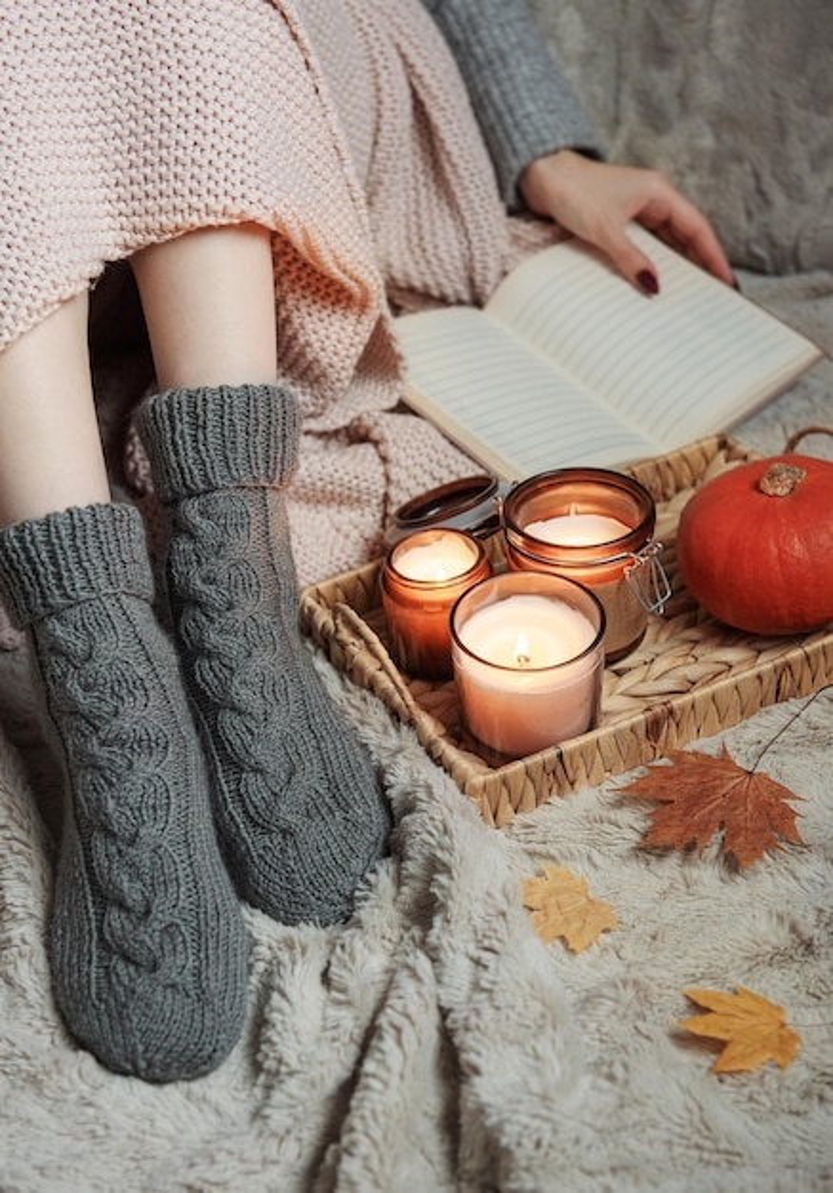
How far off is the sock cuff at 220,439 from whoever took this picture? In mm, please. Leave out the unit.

1082

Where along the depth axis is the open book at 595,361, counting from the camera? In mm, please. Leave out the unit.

1382

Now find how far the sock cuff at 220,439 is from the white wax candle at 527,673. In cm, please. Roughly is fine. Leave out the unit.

21

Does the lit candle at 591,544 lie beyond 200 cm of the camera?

No.

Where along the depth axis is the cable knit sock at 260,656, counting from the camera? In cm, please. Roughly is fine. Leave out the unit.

107

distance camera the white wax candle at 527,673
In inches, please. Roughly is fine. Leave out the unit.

41

